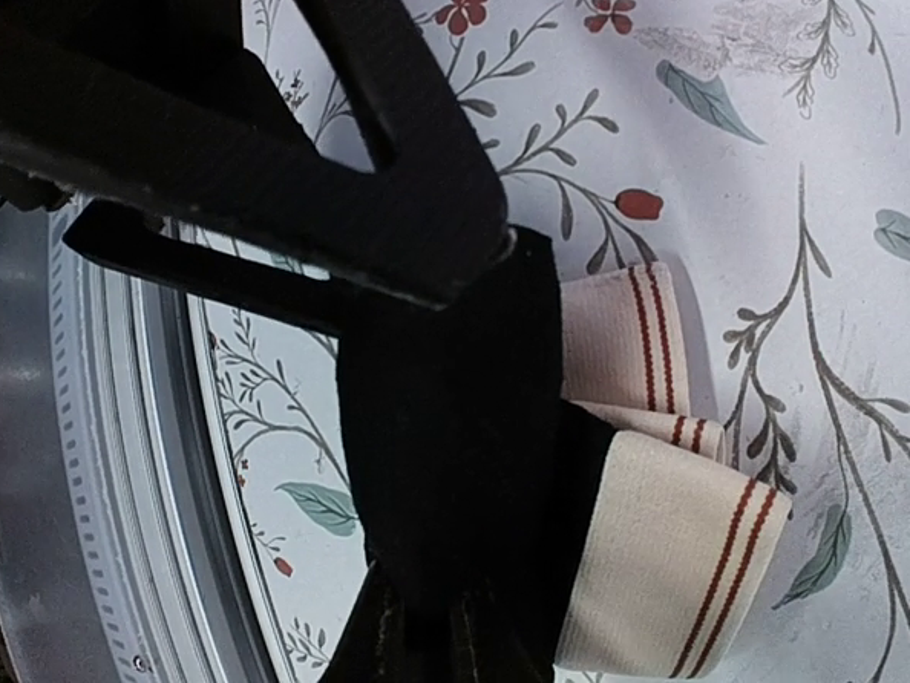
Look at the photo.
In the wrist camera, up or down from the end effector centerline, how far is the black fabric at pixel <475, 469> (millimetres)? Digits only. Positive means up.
+29

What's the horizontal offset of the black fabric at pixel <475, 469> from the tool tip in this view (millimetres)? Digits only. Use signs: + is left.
-7

